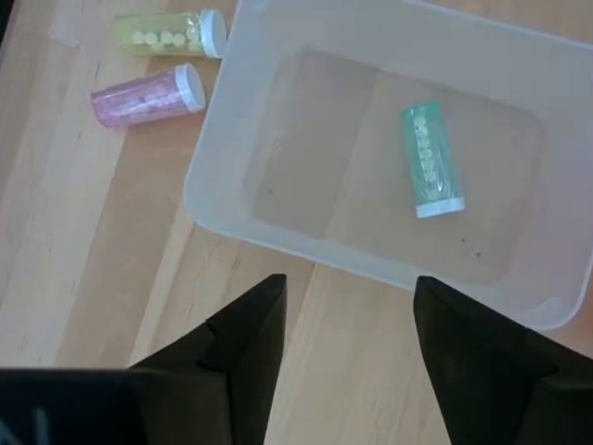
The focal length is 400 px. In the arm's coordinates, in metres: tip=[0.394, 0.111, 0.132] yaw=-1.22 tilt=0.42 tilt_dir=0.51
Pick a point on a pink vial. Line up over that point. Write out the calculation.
Pink vial: at (166, 94)
Where the gripper would land: (348, 271)
Gap right in the picture ≈ -0.106 m
Gap up in the picture ≈ 0.105 m
Picture right, in the arm's axes = (cos(yaw), sin(yaw)) = (cos(-1.22), sin(-1.22)) = (0.344, -0.939)
Picture up, in the arm's axes = (-sin(yaw), cos(yaw)) = (0.939, 0.344)
Move = gap right × picture right + gap up × picture up = -0.106 × (0.344, -0.939) + 0.105 × (0.939, 0.344) = (0.062, 0.136) m
Goal = tip + move = (0.394, 0.111) + (0.062, 0.136) = (0.456, 0.247) m
Length of the move = √(0.062² + 0.136²) = 0.149 m
Lined up before moving (within 0.02 m)? 0.149 ≥ 0.02, so no
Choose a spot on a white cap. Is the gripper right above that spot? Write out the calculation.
White cap: at (187, 78)
Where the gripper would land: (348, 271)
Gap right in the picture ≈ -0.094 m
Gap up in the picture ≈ 0.113 m
Picture right, in the arm's axes = (cos(yaw), sin(yaw)) = (cos(-1.22), sin(-1.22)) = (0.344, -0.939)
Picture up, in the arm's axes = (-sin(yaw), cos(yaw)) = (0.939, 0.344)
Move = gap right × picture right + gap up × picture up = -0.094 × (0.344, -0.939) + 0.113 × (0.939, 0.344) = (0.074, 0.127) m
Goal = tip + move = (0.394, 0.111) + (0.074, 0.127) = (0.468, 0.238) m
Length of the move = √(0.074² + 0.127²) = 0.147 m
Lined up (within 0.02 m)? 0.147 ≥ 0.02, so no
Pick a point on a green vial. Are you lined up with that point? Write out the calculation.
Green vial: at (434, 177)
Where the gripper would land: (348, 271)
Gap right in the picture ≈ 0.047 m
Gap up in the picture ≈ 0.053 m
Picture right, in the arm's axes = (cos(yaw), sin(yaw)) = (cos(-1.22), sin(-1.22)) = (0.344, -0.939)
Picture up, in the arm's axes = (-sin(yaw), cos(yaw)) = (0.939, 0.344)
Move = gap right × picture right + gap up × picture up = 0.047 × (0.344, -0.939) + 0.053 × (0.939, 0.344) = (0.066, -0.026) m
Goal = tip + move = (0.394, 0.111) + (0.066, -0.026) = (0.460, 0.085) m
Length of the move = √(0.066² + (-0.026)²) = 0.071 m
Lined up (within 0.02 m)? 0.071 ≥ 0.02, so no
